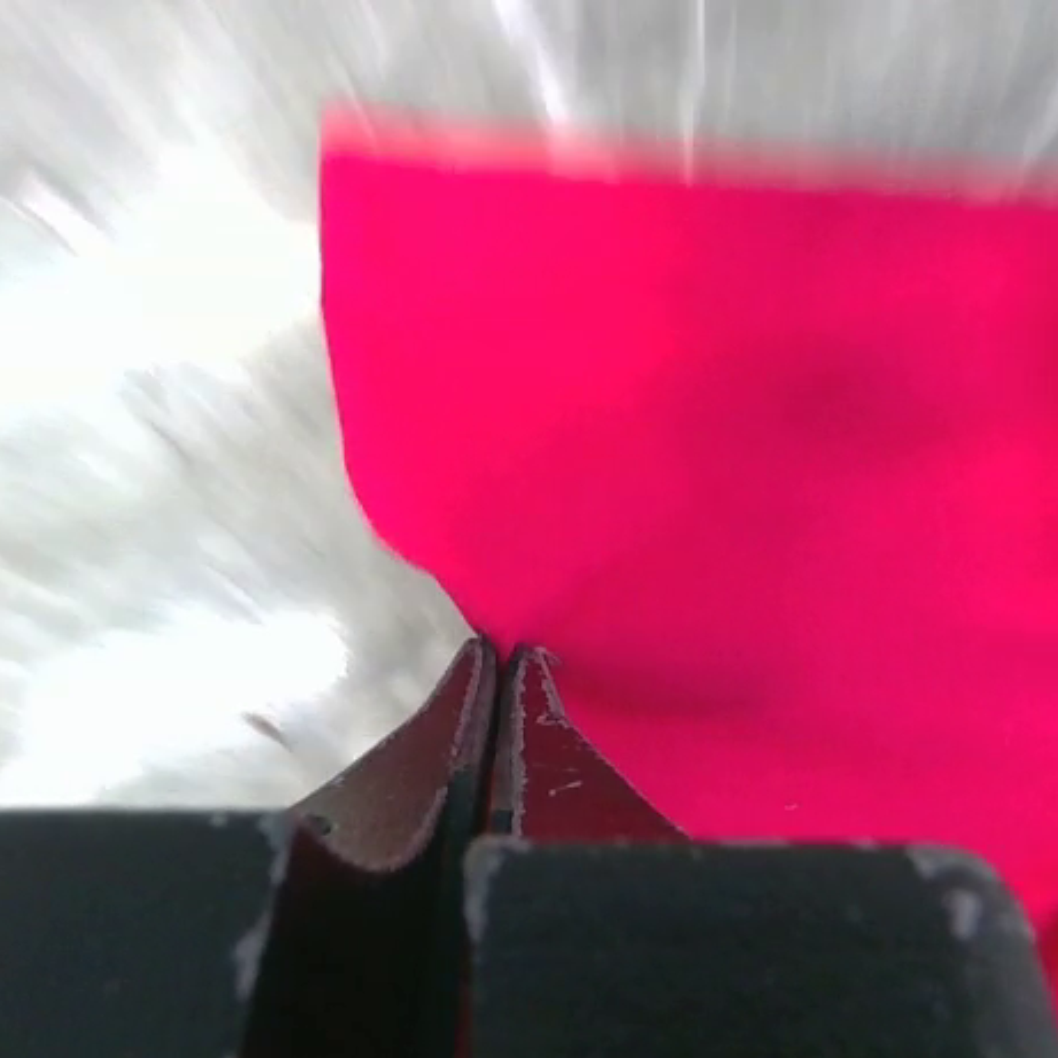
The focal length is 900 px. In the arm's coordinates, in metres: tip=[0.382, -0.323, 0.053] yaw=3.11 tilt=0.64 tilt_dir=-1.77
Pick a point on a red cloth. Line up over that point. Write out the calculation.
Red cloth: at (758, 441)
Where the gripper would land: (496, 607)
Gap right in the picture: about 0.051 m
Gap up in the picture: about 0.033 m
Picture right, in the arm's axes = (cos(yaw), sin(yaw)) = (cos(3.11), sin(3.11)) = (-1.000, 0.032)
Picture up, in the arm's axes = (-sin(yaw), cos(yaw)) = (-0.032, -1.000)
Move = gap right * picture right + gap up * picture up = 0.051 * (-1.000, 0.032) + 0.033 * (-0.032, -1.000) = (-0.052, -0.031) m
Target = tip + move = (0.382, -0.323) + (-0.052, -0.031) = (0.330, -0.354) m
Length of the move = sqrt((-0.052)^2 + (-0.031)^2) = 0.061 m
Lined up to begin with (within 0.02 m)? 0.061 >= 0.02, so no
